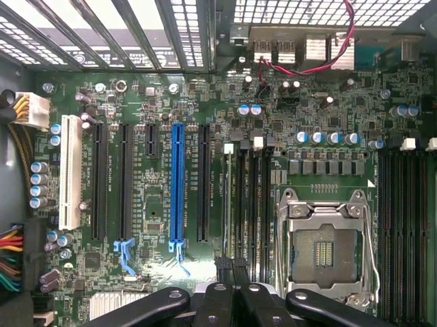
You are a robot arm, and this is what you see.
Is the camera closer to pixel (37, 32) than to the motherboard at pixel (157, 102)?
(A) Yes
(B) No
A
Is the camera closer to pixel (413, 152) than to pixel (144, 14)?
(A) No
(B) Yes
A
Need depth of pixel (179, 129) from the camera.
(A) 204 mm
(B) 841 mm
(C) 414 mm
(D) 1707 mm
A
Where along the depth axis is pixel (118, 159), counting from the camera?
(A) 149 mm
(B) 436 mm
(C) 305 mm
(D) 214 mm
D
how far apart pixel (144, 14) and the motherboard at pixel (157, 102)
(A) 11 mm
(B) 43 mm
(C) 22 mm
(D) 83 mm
D
